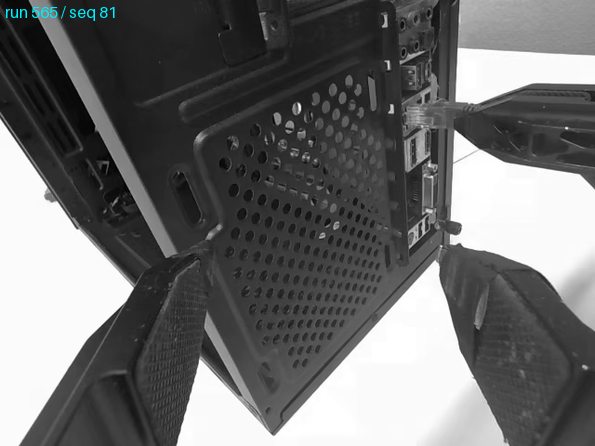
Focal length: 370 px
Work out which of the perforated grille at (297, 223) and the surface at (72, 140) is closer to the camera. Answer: The perforated grille at (297, 223)
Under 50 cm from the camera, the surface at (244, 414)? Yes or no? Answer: Yes
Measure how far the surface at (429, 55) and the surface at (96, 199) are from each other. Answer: Approx. 33.9 cm
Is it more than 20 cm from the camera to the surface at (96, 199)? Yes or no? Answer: Yes
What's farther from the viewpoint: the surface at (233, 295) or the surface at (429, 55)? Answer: The surface at (429, 55)
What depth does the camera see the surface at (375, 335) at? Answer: Approx. 23.4 cm
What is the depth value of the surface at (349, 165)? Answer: Approx. 16.8 cm
